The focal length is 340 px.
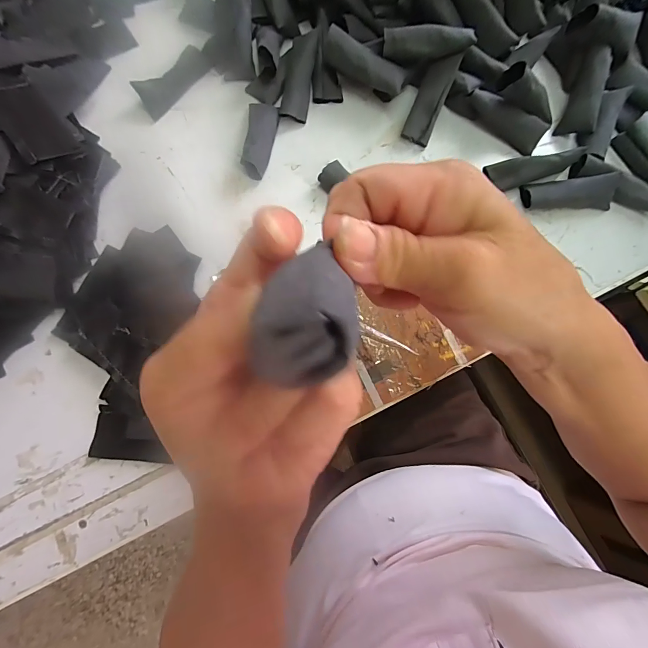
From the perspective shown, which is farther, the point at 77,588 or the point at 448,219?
the point at 77,588

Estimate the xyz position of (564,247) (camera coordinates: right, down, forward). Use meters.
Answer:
(0.297, -0.094, 0.422)

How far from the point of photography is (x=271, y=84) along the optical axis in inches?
17.08

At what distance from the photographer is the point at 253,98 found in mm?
449

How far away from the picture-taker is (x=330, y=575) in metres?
0.30

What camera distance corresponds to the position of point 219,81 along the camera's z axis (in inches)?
17.81

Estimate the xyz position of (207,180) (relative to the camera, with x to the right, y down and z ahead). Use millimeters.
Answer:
(-147, -181, 431)

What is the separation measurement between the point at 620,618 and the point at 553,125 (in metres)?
0.52

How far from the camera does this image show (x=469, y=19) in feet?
1.37

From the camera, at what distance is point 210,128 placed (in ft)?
1.46

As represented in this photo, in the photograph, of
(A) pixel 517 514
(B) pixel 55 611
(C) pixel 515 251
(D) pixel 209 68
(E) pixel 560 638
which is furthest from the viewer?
(B) pixel 55 611

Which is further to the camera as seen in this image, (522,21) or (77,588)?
(77,588)

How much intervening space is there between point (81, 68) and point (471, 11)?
1.613 feet

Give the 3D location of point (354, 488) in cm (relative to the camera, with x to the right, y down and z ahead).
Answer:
(3.3, 17.7, 36.7)

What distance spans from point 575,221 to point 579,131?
0.13 m

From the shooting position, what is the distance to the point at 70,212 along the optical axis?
1.247ft

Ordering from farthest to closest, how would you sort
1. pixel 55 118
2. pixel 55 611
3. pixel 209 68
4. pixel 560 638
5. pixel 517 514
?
1. pixel 55 611
2. pixel 209 68
3. pixel 55 118
4. pixel 517 514
5. pixel 560 638

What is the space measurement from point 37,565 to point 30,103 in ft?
1.61

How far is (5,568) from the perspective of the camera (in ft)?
1.12

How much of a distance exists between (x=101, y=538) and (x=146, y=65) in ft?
1.89

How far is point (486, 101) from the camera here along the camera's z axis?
419 mm

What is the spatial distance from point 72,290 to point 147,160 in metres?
0.18

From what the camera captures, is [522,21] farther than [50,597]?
No
